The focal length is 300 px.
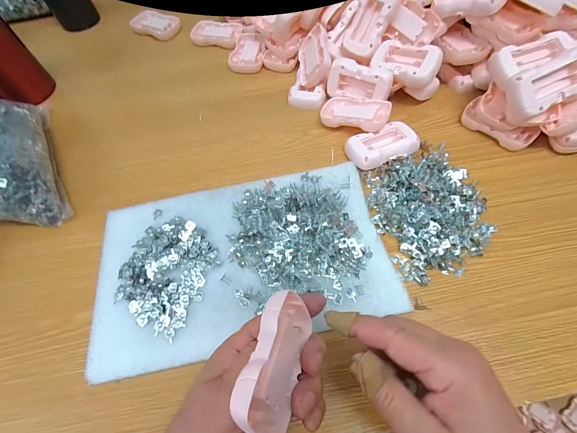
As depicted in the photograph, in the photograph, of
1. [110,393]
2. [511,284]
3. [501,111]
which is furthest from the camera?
[501,111]

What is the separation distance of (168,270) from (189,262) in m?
0.024

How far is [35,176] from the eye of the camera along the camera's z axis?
34.8cm

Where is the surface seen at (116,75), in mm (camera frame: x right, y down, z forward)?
(-296, -241, 511)

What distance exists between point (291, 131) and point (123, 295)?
288mm

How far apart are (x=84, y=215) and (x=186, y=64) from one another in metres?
0.310

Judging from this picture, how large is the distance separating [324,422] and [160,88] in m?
0.510

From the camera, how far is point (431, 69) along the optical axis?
379 mm

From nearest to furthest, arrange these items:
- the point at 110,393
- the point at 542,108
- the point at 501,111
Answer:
1. the point at 110,393
2. the point at 542,108
3. the point at 501,111

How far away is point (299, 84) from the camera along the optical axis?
44.9 cm

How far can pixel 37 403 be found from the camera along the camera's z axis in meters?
0.281

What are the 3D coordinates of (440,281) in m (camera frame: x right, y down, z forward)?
(0.156, 0.067, 0.305)

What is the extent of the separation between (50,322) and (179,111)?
31.8 cm

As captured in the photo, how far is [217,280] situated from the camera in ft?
1.016

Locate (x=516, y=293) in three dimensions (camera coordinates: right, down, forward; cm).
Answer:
(22.8, 7.7, 29.9)

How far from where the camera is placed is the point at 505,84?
1.154ft

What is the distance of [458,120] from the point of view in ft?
1.361

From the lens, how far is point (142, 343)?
0.285 meters

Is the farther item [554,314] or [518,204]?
[518,204]

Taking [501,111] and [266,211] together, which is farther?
[501,111]

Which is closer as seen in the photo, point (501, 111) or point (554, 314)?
point (554, 314)

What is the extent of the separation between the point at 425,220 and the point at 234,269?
0.212 metres

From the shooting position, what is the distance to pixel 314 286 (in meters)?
0.297
